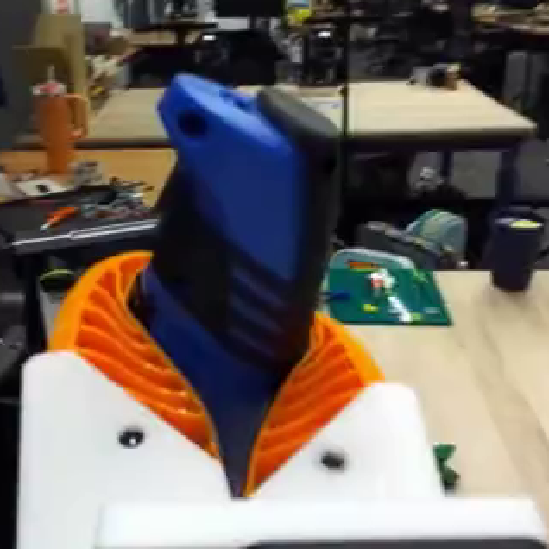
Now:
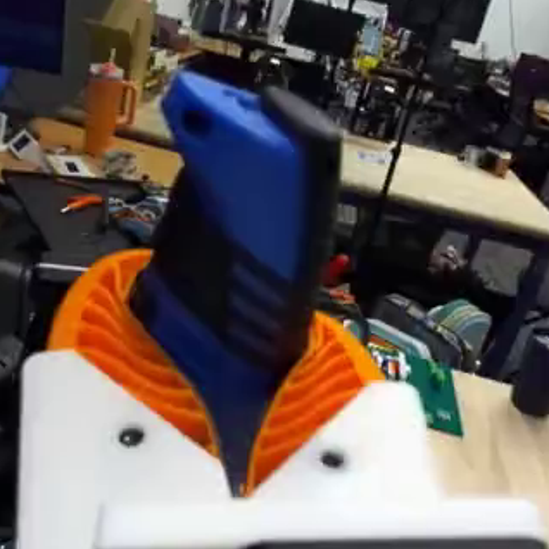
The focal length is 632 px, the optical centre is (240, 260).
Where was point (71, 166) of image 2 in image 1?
[42, 187]
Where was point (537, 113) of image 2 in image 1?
[479, 18]
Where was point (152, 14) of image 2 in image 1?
[81, 25]
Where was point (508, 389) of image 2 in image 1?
[487, 275]
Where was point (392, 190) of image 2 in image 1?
[352, 129]
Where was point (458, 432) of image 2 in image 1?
[447, 322]
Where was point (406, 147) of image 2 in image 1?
[354, 85]
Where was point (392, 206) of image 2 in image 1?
[356, 143]
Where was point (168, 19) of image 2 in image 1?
[97, 25]
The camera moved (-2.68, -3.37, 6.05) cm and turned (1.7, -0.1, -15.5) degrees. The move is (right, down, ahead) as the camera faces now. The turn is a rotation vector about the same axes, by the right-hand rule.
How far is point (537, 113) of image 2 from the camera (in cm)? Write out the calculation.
Same point in image 1: (479, 18)
Lens distortion: small
Without the rotation = (479, 18) rotated by (-1.7, 0.1, 15.5) degrees = (531, 111)
Shift in x = 531 - 537 = -6 px, too small to triangulate
Estimated depth ~ 505.6 cm
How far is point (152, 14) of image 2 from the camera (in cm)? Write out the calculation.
Same point in image 1: (81, 25)
Lens distortion: small
Without the rotation = (81, 25) rotated by (-1.7, 0.1, 15.5) degrees = (149, 13)
Shift in x = 149 - 152 = -3 px, too small to triangulate
Estimated depth ~ 245.9 cm
